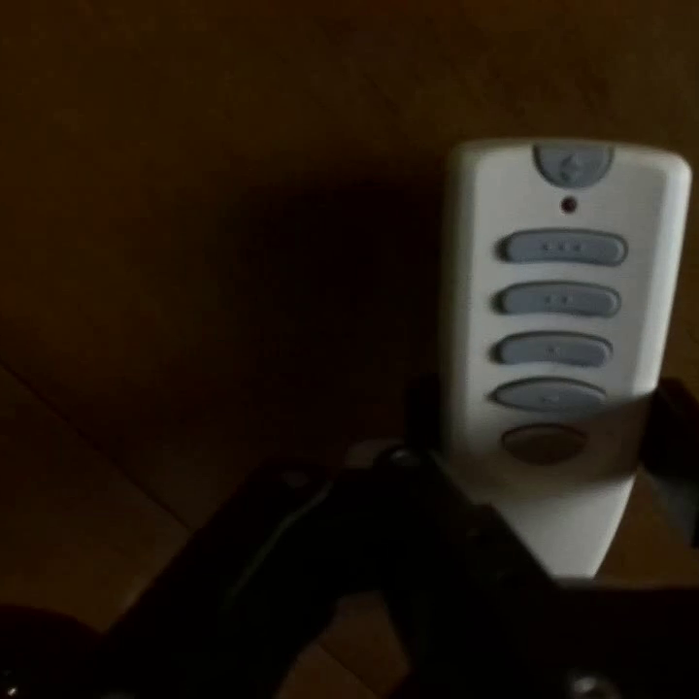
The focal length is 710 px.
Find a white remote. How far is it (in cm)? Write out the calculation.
Pixel: (564, 326)
Edges: (440, 342), (660, 370)
Apparent span = √((660 − 440)² + (370 − 342)²) = 222 px
Real span ≈ 4.7 cm
Depth = focal length × real span / apparent span = 710 × 4.7 / 222 = 15.0 cm
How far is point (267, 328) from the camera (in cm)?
19.8
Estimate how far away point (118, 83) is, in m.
0.173
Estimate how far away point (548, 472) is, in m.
0.156
